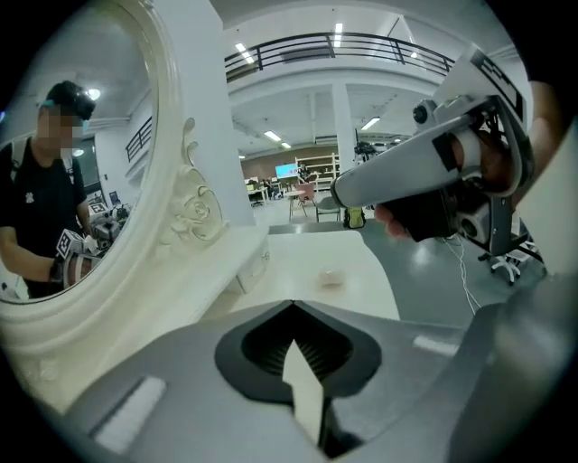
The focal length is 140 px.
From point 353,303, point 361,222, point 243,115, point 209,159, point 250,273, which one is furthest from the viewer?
point 243,115

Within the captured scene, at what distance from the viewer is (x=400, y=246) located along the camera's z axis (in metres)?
1.582

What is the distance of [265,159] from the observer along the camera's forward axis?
4.248 metres

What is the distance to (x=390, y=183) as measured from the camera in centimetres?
6.3

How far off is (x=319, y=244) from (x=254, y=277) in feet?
0.753

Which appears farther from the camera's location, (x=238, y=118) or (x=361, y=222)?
(x=238, y=118)

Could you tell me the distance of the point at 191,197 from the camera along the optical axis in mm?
261

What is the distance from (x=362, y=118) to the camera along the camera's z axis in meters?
2.861

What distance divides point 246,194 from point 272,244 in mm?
308

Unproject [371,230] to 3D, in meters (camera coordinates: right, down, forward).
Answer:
(1.344, -0.048, 2.084)

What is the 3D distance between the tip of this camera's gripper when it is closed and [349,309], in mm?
166

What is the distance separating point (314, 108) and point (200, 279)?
12.175 feet

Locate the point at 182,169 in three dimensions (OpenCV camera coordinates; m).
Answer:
(-0.230, -0.135, 0.232)

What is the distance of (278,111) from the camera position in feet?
8.373

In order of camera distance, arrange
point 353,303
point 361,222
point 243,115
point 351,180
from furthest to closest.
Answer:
point 243,115 > point 361,222 > point 353,303 > point 351,180

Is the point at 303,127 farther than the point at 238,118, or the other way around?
the point at 303,127

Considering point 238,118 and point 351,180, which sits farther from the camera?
point 238,118

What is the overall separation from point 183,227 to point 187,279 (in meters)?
0.108

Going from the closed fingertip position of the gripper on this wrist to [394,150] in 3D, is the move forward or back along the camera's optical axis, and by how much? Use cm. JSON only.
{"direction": "back", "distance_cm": 5.4}

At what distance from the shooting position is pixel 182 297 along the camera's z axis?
17.3cm

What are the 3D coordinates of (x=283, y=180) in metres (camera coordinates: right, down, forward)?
(-0.253, -1.749, 4.367)

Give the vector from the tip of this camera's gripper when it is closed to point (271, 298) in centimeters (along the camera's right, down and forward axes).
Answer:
(-4.8, 8.3, 15.5)

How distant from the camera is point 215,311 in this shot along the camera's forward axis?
243mm

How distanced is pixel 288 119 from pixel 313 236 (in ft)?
12.931

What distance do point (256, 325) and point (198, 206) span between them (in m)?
0.301

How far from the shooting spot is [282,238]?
507 millimetres

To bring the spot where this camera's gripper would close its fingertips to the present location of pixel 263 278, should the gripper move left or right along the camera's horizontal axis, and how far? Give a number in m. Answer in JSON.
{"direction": "left", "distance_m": 0.075}
